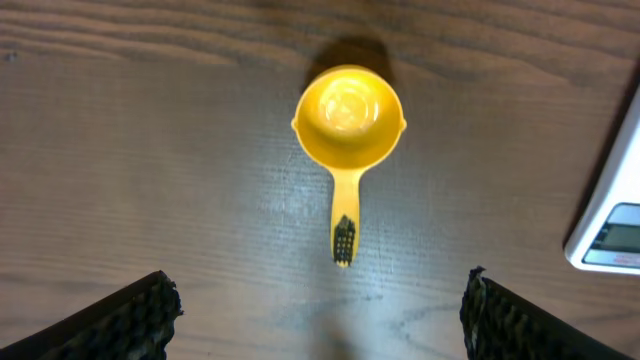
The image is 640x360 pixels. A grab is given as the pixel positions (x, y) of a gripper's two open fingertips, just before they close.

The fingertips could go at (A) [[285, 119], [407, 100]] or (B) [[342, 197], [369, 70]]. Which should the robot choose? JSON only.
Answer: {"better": "A", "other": "slips"}

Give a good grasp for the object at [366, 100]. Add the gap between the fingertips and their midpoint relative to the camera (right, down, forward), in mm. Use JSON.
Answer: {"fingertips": [[294, 158], [420, 116]], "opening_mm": 90, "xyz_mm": [22, -29, 221]}

